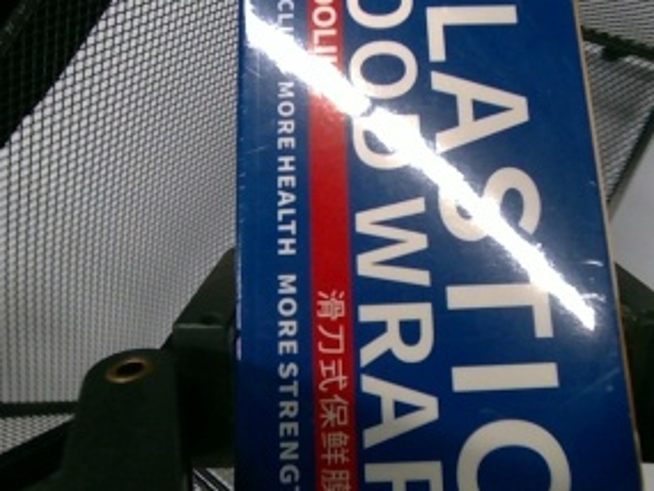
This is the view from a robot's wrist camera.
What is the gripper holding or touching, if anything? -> A box of plastic food wrap
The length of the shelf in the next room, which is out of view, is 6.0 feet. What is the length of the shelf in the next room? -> 6.0 feet
If I'm looking through this camera, how far away is the spot at <636, 17>? Report lengths in centimeters. -> The spot at <636, 17> appears at a camera distance of 22 cm.
If you measured straight from the spot at <278, 154> to the spot at <636, 17> with a ruler, what would you get? Report lengths in centimeters. -> The real-world distance between the spot at <278, 154> and the spot at <636, 17> is approximately 22 cm.
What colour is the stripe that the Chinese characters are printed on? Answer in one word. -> Red
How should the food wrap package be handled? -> Grip it gently by its sides so the carton isn't crushed.
Are the camera and the box at <421, 246> less than 5 cm apart? -> no
